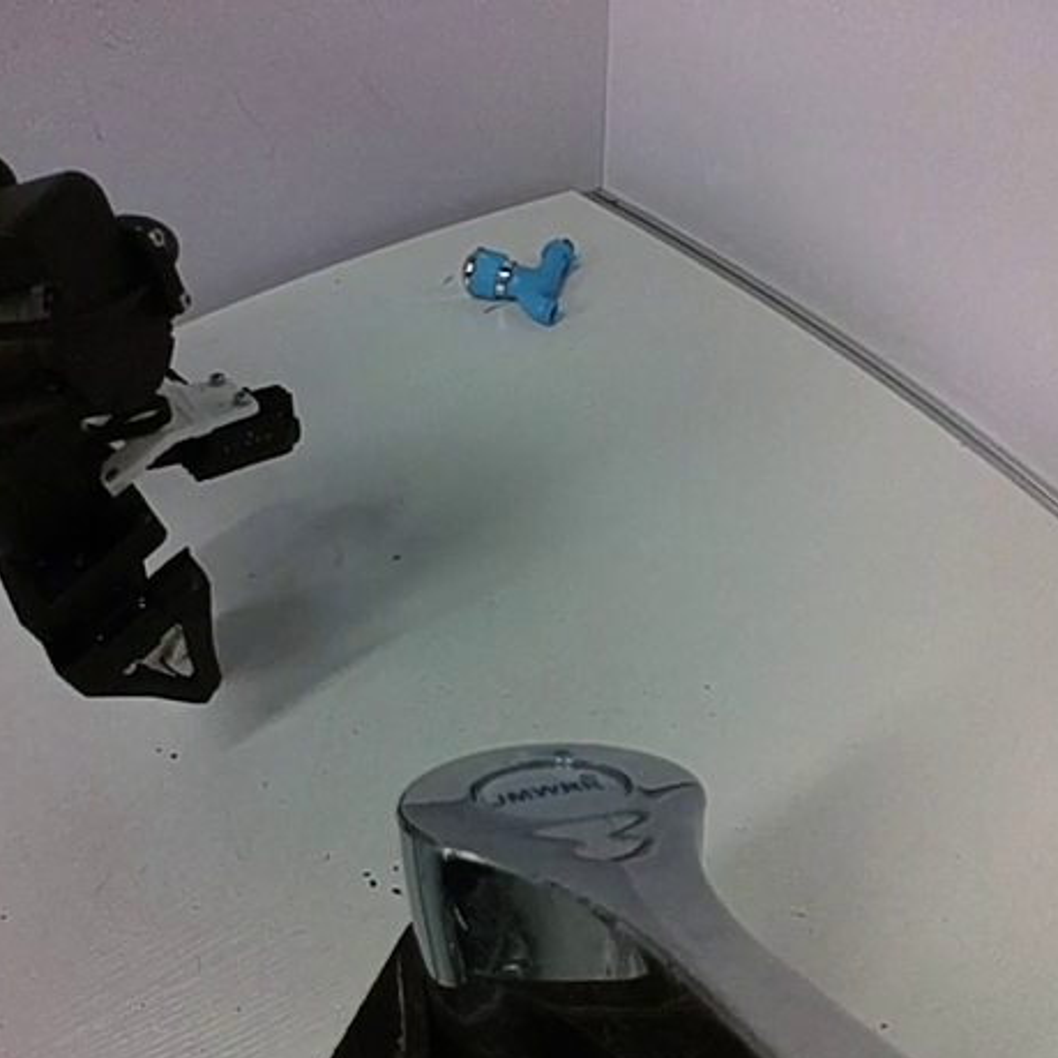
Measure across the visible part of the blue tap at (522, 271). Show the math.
Actual span ~ 7.5 cm
Endpoints: (472, 256), (562, 284)
Span in the image = sqrt((562 - 472)**2 + (284 - 256)**2) = 94 px
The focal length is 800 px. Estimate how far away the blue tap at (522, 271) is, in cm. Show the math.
Distance = focal length * actual span / span in the image = 800 * 7.5 / 94 = 63.8 cm
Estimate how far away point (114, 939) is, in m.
0.292
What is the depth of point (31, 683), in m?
0.378
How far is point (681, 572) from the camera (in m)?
0.433
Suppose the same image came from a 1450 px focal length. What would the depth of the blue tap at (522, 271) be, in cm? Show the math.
Distance = focal length * actual span / span in the image = 1450 * 7.5 / 94 = 115.7 cm
